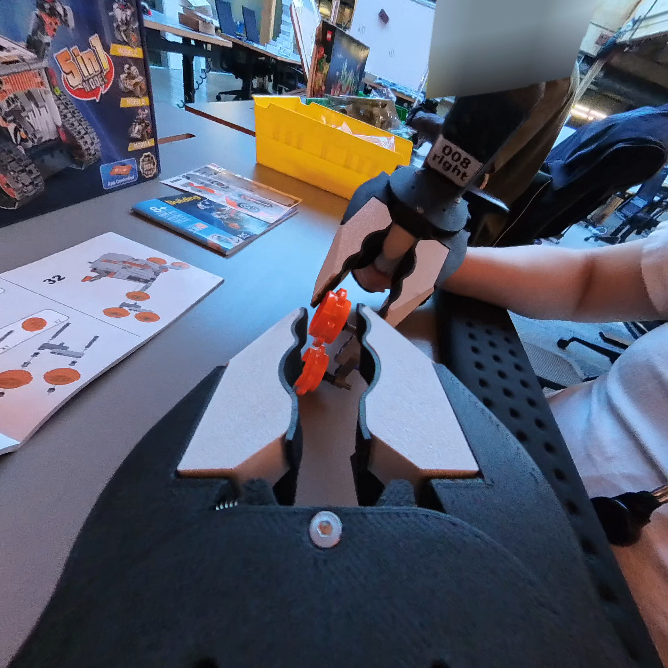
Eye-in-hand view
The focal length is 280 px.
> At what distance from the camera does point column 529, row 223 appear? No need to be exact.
Depth: 105 centimetres.
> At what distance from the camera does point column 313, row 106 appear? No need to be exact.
Depth: 62 centimetres.
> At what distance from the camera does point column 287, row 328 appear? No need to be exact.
Depth: 11 centimetres.
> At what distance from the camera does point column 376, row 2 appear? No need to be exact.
Depth: 274 centimetres.
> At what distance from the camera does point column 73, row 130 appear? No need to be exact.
Depth: 27 centimetres.
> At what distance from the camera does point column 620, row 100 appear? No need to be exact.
Depth: 499 centimetres.
